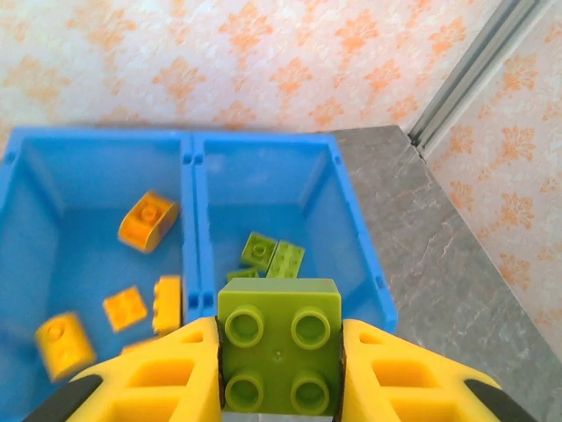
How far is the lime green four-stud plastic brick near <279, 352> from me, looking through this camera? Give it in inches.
Somewhere near 3.3 in.
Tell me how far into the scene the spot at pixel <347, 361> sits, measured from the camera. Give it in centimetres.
Depth: 6.9 cm.
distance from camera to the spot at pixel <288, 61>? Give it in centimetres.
It's roughly 42.5 cm from the lens.
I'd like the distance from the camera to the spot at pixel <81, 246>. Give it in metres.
The depth is 0.361 m.
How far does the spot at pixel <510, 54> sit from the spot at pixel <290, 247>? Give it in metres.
About 0.402 m apart.
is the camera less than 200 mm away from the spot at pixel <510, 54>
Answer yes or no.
No
